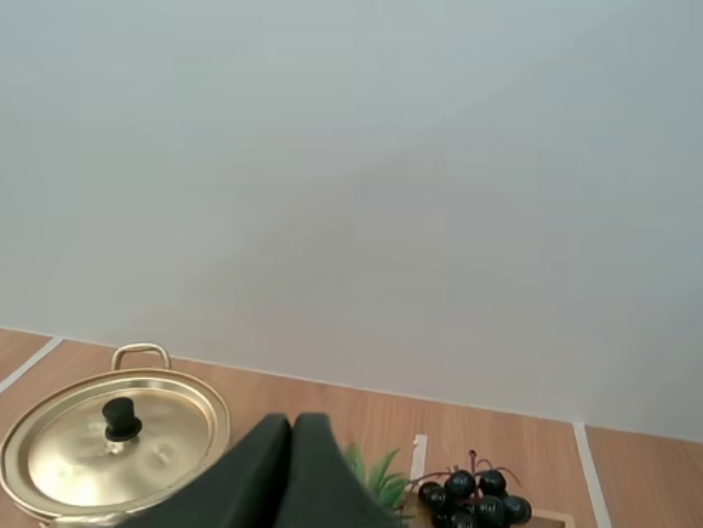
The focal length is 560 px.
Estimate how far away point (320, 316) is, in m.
0.597
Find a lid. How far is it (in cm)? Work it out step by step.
Position in the image: (117, 440)
Opposite edges: (22, 506), (202, 382)
Size in the image = √((202 - 22)² + (506 - 382)²) = 219 px
Actual size ≈ 16.6 cm
Distance from the camera = focal length · actual size / size in the image = 560 · 16.6 / 219 = 42.4 cm
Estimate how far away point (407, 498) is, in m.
0.471
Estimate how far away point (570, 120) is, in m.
0.458
